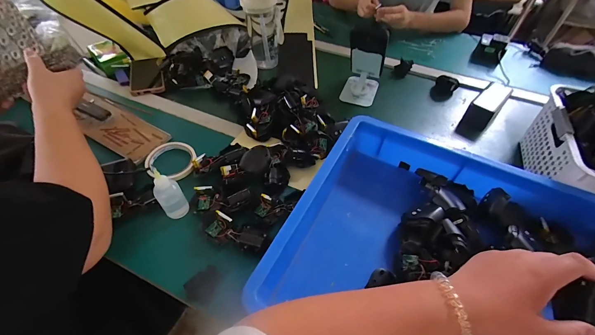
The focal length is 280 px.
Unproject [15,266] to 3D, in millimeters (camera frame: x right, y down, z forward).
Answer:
(-334, 117, 329)

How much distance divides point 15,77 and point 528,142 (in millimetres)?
957

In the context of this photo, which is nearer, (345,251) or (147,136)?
(345,251)

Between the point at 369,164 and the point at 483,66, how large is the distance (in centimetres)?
56.9

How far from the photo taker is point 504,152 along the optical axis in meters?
0.600

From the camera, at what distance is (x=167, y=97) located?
27.17 inches

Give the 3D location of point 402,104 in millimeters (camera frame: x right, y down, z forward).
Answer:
(278, -167, 734)

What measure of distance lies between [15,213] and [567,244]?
29.36 inches

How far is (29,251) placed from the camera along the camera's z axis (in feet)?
1.112

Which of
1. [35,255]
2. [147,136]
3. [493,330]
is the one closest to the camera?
[493,330]

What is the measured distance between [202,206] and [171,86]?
38.8 cm

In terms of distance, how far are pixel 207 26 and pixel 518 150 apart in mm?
829

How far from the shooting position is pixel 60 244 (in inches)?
14.37

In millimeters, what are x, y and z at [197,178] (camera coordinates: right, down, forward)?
(-181, 19, 502)

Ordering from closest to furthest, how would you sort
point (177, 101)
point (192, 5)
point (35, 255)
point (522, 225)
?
point (35, 255) → point (522, 225) → point (177, 101) → point (192, 5)

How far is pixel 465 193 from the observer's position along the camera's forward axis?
47.7cm

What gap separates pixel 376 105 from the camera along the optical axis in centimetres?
73.0

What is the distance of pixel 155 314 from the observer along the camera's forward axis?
0.528 metres

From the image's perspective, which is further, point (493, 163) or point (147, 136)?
point (147, 136)

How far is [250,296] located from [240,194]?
191 mm

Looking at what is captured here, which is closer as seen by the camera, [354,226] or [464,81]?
[354,226]

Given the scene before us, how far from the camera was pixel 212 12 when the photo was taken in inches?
30.34

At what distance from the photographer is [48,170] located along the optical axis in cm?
37.5
